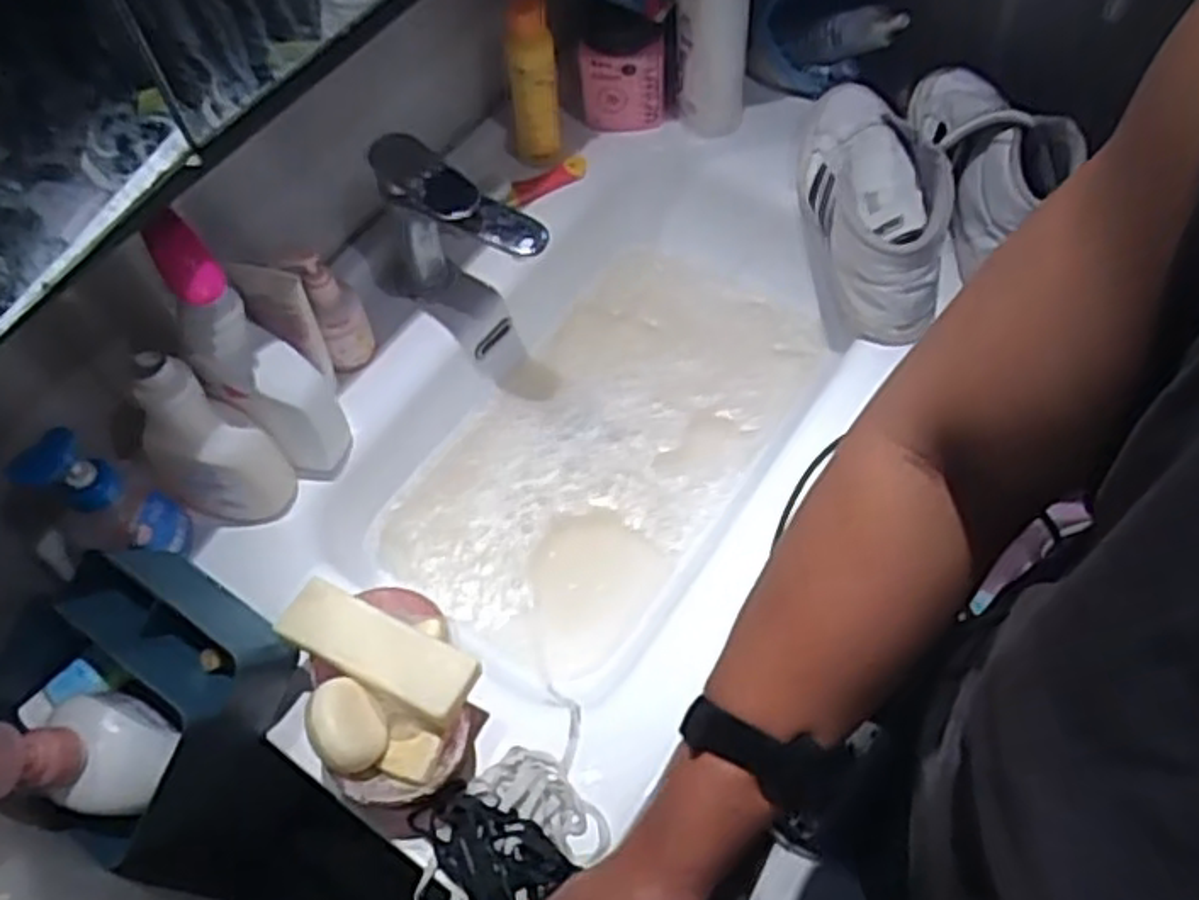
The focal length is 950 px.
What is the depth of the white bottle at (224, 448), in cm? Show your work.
Opposite edges: (133, 360), (294, 500)
Real size across the line of sight ≈ 16.3 cm
Size in pixels = √((294 - 133)² + (500 - 360)²) = 213 px
Depth = focal length · real size / size in pixels = 950 · 16.3 / 213 = 72.7 cm
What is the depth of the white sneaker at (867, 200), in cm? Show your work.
Opposite edges: (872, 89), (872, 342)
Real size across the line of sight ≈ 23.1 cm
Size in pixels = 342 - 89 = 253 px
Depth = focal length · real size / size in pixels = 950 · 23.1 / 253 = 86.7 cm
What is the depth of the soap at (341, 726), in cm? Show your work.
Opposite edges: (346, 677), (347, 776)
Real size across the line of sight ≈ 6.6 cm
Size in pixels = √((347 - 346)² + (776 - 677)²) = 99 px
Depth = focal length · real size / size in pixels = 950 · 6.6 / 99 = 63.3 cm
